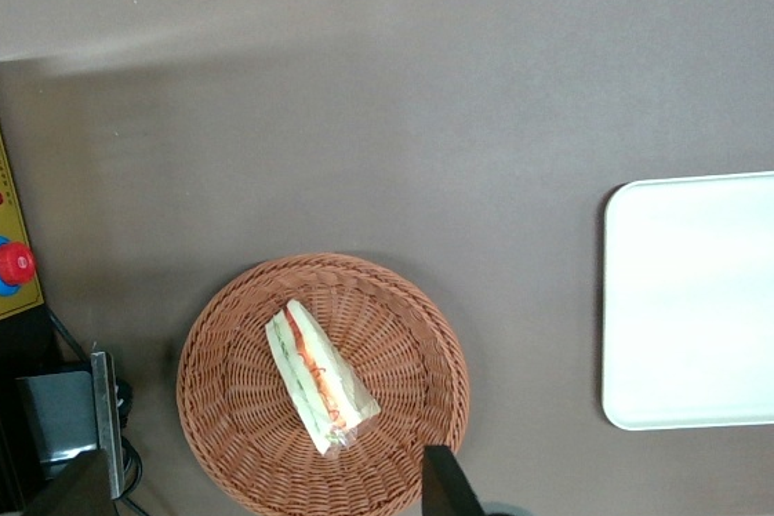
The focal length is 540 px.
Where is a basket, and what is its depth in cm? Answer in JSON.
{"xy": [417, 393], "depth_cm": 57.1}
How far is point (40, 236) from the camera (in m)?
0.571
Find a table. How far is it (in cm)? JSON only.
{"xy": [305, 102], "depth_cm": 53.3}
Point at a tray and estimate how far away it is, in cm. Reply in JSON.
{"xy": [690, 298], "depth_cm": 54.8}
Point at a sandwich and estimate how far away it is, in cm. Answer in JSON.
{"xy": [319, 377], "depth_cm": 48.7}
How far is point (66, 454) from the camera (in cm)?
53.8
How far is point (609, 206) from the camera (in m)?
0.534
